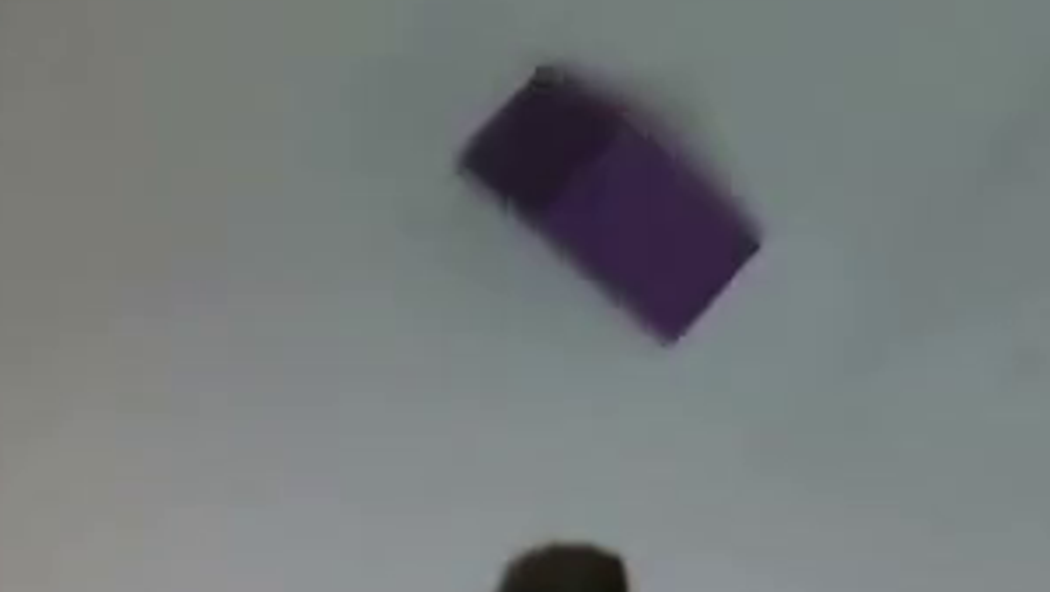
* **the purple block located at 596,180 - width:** 26 millimetres
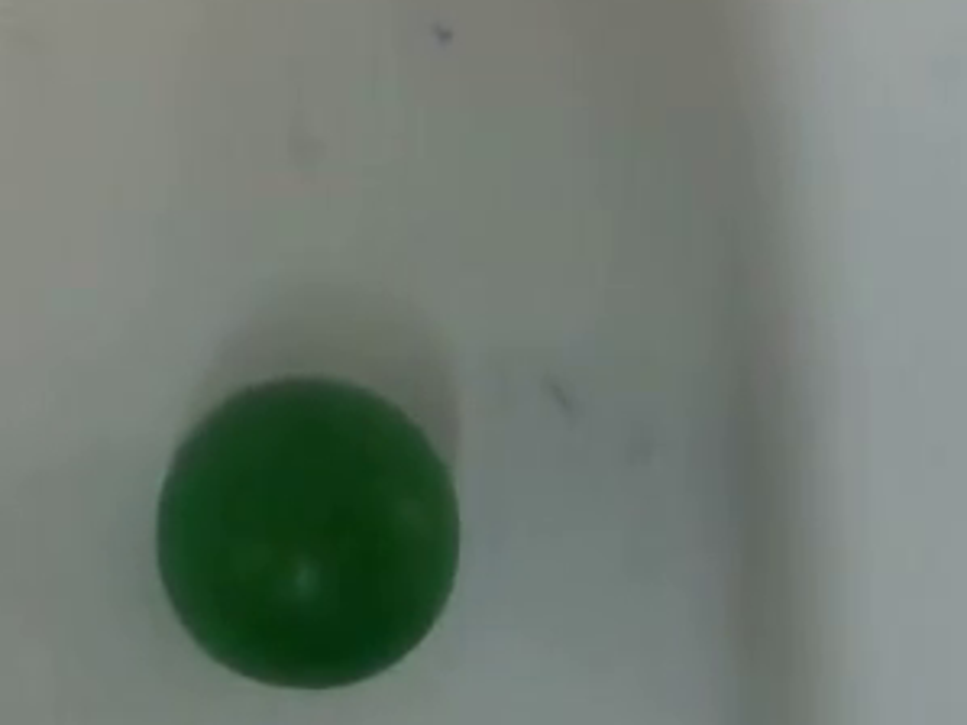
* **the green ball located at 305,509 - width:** 43 millimetres
